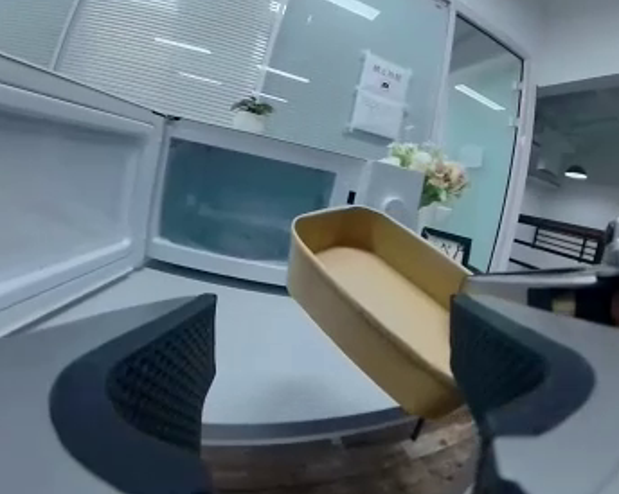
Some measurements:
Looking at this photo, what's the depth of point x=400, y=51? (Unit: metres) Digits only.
1.27

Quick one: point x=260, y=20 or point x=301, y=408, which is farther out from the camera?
point x=260, y=20

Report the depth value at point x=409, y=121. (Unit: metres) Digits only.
1.42

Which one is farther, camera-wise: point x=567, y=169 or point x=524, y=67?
point x=567, y=169

